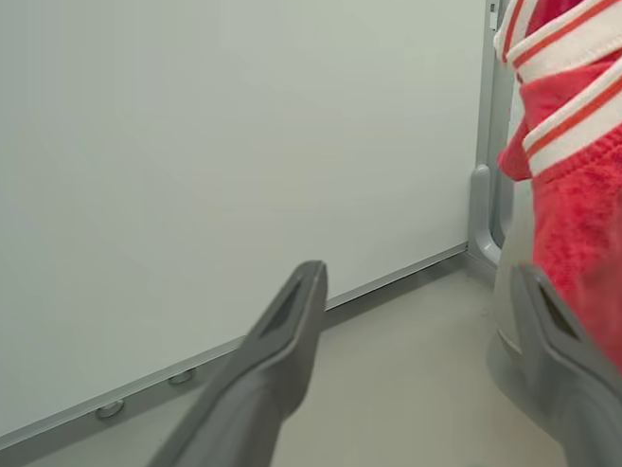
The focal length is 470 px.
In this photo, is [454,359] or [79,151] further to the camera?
[454,359]

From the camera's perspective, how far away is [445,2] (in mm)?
642

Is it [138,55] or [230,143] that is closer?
[138,55]

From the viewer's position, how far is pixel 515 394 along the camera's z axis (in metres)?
0.644

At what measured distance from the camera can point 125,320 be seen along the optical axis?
64.1cm

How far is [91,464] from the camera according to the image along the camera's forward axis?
0.673 metres

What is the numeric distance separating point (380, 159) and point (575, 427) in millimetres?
660

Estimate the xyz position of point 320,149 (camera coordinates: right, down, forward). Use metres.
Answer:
(0.017, -0.120, 0.658)

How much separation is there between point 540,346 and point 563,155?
0.088 meters

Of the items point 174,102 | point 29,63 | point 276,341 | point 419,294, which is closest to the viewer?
point 276,341

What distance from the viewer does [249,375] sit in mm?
77

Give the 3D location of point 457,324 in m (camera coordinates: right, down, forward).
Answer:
(0.263, 0.162, 0.790)

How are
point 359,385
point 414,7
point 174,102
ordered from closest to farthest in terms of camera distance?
1. point 174,102
2. point 414,7
3. point 359,385

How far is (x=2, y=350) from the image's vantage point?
1.935 ft

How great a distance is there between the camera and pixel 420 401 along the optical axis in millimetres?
664

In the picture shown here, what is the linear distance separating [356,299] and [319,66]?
0.454 meters

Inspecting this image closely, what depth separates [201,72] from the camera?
552mm

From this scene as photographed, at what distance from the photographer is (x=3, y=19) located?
463 mm

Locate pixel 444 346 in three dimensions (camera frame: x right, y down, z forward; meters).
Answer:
(0.227, 0.191, 0.752)

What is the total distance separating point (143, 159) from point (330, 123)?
0.783 ft

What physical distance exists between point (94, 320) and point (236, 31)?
38.9 cm

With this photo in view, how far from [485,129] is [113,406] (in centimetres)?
75.0

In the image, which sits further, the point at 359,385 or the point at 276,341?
the point at 359,385
